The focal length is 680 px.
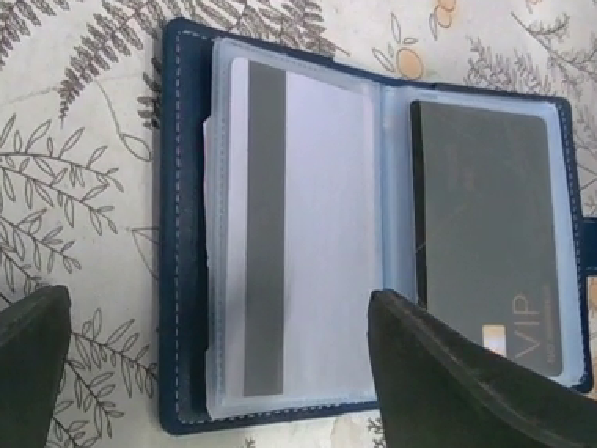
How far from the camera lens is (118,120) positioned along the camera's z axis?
16.2 cm

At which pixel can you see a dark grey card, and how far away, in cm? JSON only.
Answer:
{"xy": [489, 238], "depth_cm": 21.6}

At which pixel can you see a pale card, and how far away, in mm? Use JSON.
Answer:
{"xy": [297, 250], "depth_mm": 180}

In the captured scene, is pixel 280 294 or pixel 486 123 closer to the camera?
pixel 280 294

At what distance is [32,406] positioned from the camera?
0.122 meters

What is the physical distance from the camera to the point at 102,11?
16.3 centimetres

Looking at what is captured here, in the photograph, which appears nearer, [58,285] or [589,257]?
[58,285]

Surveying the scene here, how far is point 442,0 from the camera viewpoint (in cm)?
25.1

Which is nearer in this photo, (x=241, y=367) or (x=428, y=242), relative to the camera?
(x=241, y=367)

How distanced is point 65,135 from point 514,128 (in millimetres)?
148

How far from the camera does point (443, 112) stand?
0.702 ft

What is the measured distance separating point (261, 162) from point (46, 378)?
0.076 meters

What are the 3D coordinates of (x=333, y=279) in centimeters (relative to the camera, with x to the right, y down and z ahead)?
(0.9, 1.5, 18.7)

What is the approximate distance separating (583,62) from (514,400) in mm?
257

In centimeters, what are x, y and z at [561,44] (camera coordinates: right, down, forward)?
(11.1, -7.7, 30.0)

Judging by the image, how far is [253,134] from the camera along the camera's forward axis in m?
0.175

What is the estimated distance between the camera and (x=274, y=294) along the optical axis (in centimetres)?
17.3

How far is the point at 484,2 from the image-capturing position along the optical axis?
0.876ft

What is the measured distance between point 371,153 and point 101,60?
8.4cm
